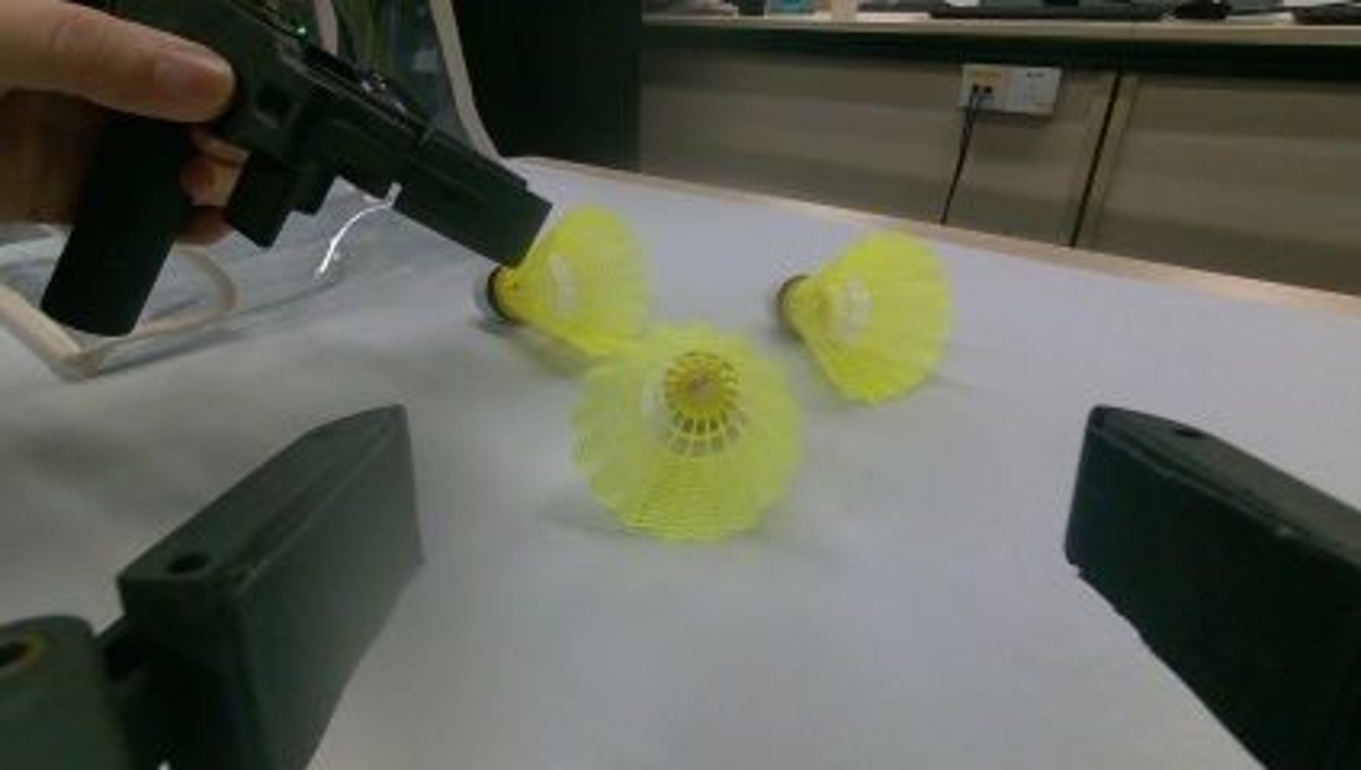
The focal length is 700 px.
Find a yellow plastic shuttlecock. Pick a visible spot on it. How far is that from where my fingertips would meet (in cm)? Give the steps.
Where the fingertips would meet: pixel (735, 424), depth ≈ 11.2 cm
Yellow plastic shuttlecock: pixel (688, 412), depth ≈ 24.5 cm
Forward = object depth - fingertip depth = 24.5 - 11.2 = 13.3 cm
Right of the fingertips ≈ -0.6 cm
Down from the fingertips ≈ 0.3 cm
Total distance = √(forward² + right² + down²) = √(13.3² + (-0.6)² + 0.3²) = 13.3 cm
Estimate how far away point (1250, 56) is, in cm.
113.3
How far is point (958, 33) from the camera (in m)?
1.34
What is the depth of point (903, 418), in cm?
26.1
